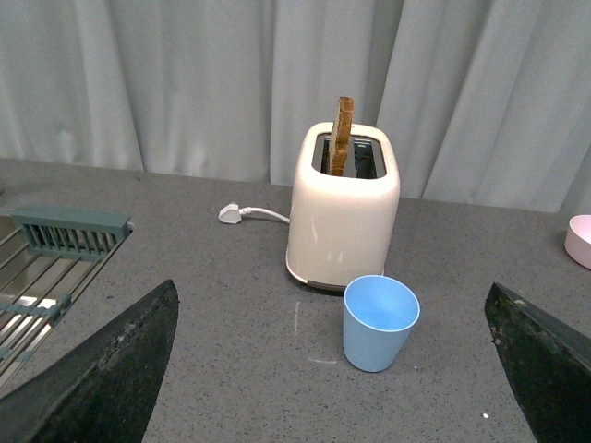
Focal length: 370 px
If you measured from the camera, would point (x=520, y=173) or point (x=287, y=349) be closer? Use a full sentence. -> Between point (x=520, y=173) and point (x=287, y=349), the lens is nearest to point (x=287, y=349).
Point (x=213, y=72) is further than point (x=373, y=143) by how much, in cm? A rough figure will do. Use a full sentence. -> The depth gap between point (x=373, y=143) and the farther point (x=213, y=72) is 12 cm.
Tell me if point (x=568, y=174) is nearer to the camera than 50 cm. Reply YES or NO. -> NO
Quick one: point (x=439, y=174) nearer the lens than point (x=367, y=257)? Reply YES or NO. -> NO
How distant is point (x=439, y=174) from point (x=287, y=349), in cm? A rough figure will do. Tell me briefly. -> Straight-line distance, point (x=287, y=349) to point (x=439, y=174): 45 cm.
